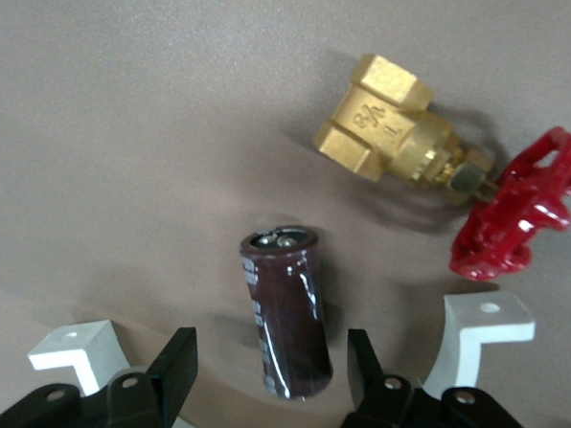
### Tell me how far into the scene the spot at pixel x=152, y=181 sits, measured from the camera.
6.0 in

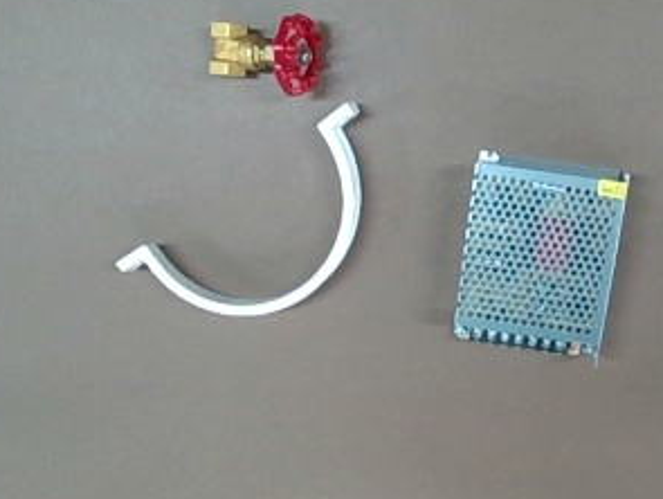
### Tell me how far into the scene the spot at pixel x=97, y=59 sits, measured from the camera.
25.1 in

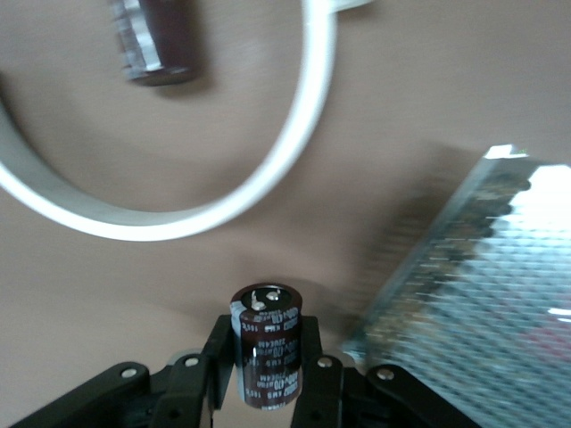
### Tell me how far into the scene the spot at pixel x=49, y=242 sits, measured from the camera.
7.0 in

